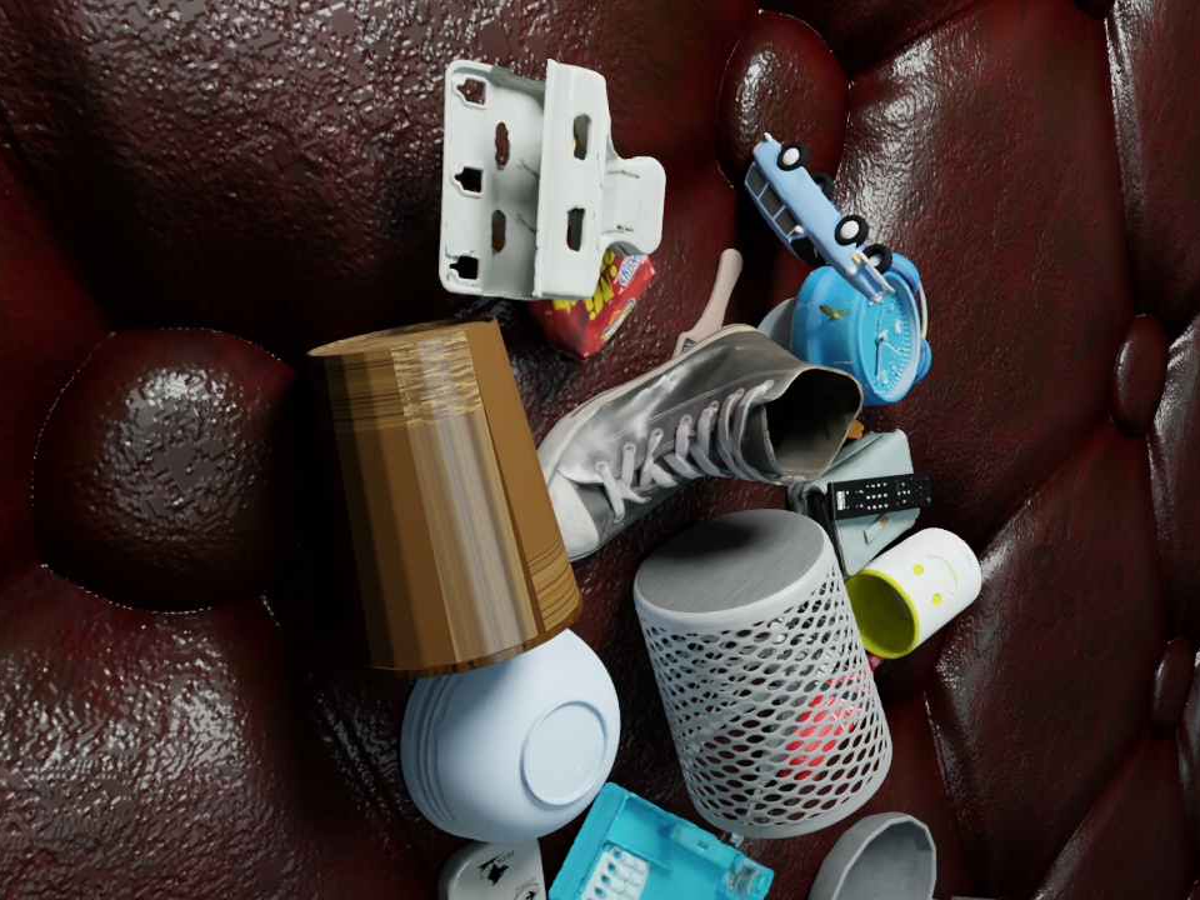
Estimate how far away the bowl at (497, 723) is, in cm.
72.7
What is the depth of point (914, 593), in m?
0.97
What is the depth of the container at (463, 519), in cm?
62.8
